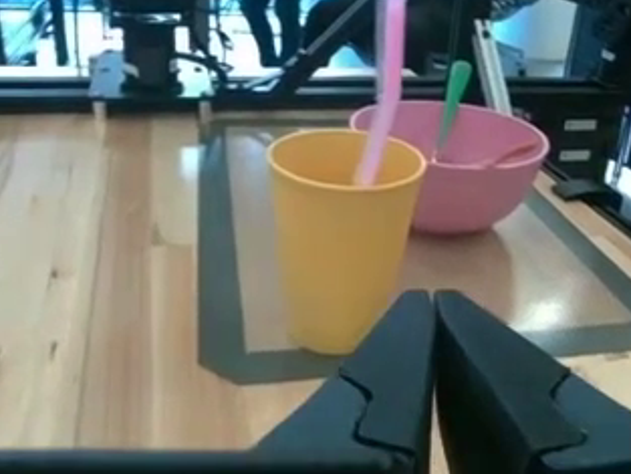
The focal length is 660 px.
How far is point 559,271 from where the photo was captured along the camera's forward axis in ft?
1.50

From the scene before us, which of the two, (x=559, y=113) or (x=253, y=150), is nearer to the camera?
(x=253, y=150)

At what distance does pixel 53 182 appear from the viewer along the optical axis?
557 mm

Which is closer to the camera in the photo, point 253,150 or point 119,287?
point 119,287

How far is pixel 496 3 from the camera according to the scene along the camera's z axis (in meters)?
0.74

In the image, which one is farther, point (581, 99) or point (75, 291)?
point (581, 99)

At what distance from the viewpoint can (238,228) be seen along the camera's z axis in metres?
0.50

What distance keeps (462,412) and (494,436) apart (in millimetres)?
13

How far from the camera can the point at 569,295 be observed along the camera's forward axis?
1.409 feet

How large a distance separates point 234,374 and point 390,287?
0.314 ft

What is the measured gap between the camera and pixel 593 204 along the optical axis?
0.56 metres

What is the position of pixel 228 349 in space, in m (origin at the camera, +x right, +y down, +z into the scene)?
(-0.047, 0.063, 0.375)

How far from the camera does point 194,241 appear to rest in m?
0.48

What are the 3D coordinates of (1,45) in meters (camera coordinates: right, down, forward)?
(-0.934, -0.575, 2.010)

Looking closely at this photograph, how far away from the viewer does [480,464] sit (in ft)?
0.25

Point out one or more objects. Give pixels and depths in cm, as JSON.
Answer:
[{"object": "cup", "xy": [345, 237], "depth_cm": 32.3}]

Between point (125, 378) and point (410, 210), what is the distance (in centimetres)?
17.2

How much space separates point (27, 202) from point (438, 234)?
0.32 m
